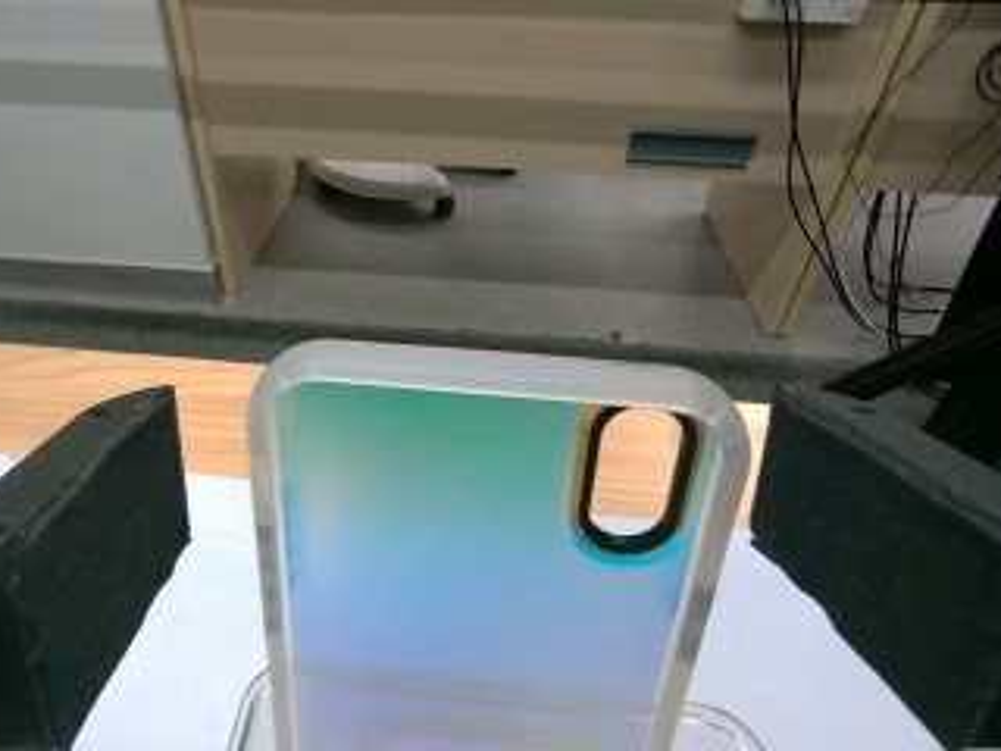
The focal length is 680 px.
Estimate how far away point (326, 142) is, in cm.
127.3
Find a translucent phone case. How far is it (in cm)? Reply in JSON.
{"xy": [455, 530], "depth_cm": 11.1}
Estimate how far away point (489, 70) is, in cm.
115.0
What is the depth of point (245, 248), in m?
1.56
